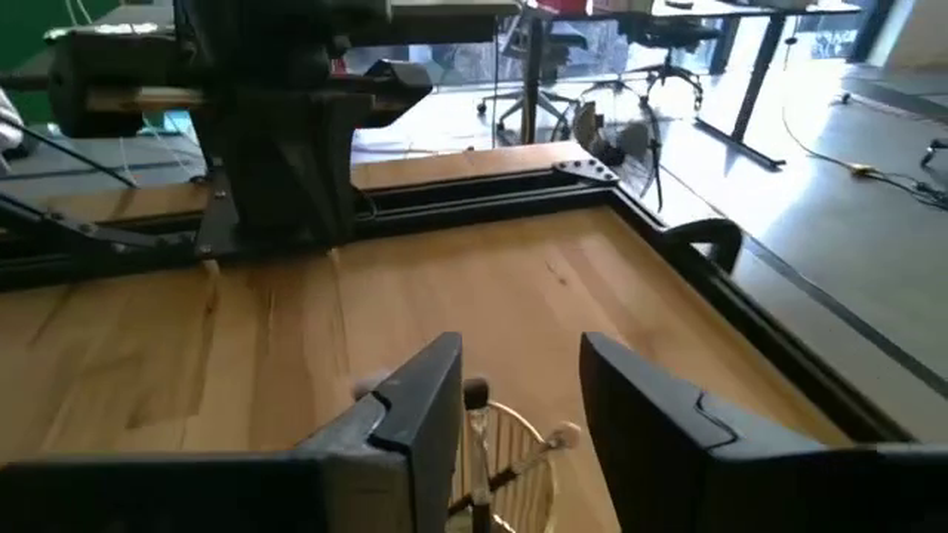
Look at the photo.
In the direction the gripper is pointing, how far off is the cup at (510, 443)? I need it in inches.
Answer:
The cup at (510, 443) is 5.8 in ahead.
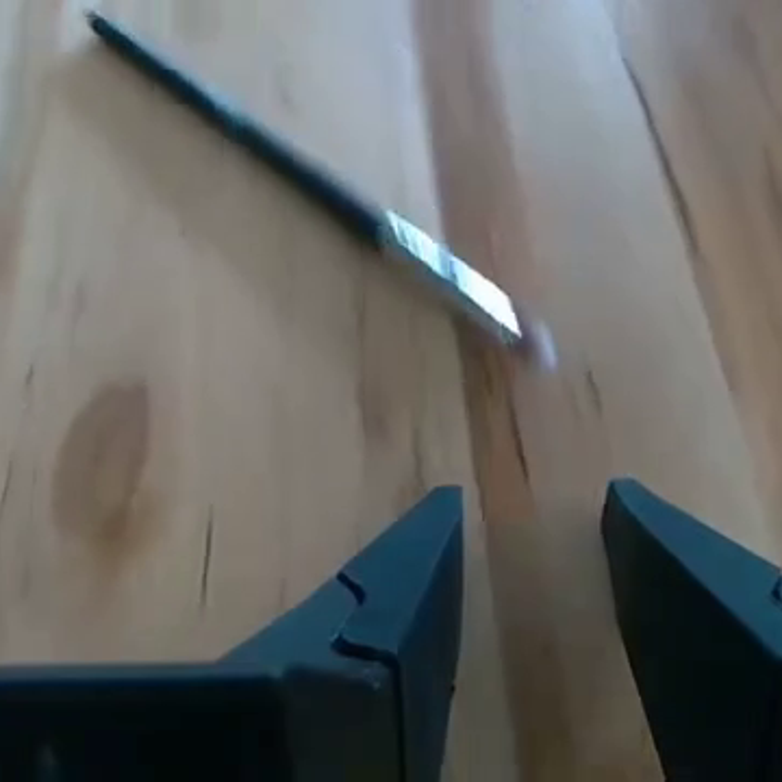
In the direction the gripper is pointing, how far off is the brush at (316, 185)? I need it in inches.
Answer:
The brush at (316, 185) is 1.6 in ahead.
